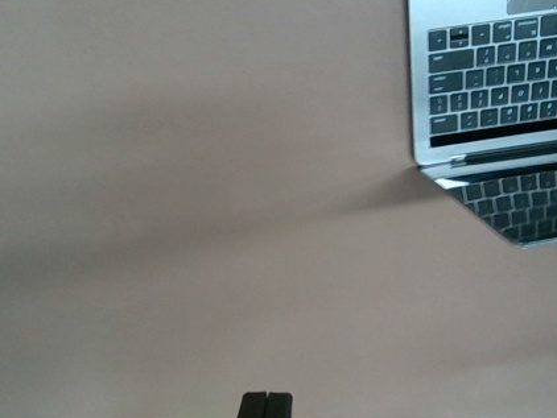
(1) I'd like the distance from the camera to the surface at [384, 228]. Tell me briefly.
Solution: About 0.504 meters.
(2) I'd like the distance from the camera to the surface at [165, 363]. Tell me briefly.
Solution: About 0.553 meters.
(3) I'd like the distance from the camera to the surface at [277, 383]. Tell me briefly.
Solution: About 0.572 meters.
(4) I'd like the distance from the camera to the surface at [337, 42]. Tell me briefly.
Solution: About 0.433 meters.
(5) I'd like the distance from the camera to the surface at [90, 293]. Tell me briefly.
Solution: About 0.514 meters.
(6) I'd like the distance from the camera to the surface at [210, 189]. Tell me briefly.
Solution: About 0.478 meters.
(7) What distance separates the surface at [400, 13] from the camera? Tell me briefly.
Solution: Close to 0.426 meters.
